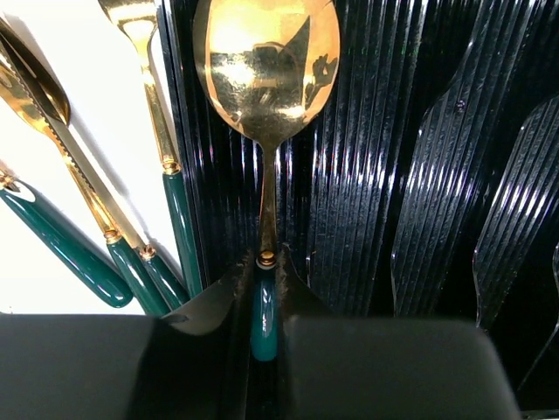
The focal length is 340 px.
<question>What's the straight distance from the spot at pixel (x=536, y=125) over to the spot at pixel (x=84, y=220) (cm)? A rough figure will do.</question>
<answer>approximately 21cm</answer>
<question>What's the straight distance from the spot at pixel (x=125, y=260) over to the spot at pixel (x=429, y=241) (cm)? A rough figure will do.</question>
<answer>approximately 16cm</answer>
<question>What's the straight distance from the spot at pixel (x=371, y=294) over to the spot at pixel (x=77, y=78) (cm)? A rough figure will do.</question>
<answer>approximately 18cm</answer>
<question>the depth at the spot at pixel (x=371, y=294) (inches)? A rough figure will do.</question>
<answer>approximately 8in</answer>
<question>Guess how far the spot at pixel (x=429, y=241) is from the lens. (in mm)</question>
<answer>approximately 178mm</answer>
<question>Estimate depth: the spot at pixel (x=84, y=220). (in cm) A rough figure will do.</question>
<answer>approximately 17cm</answer>
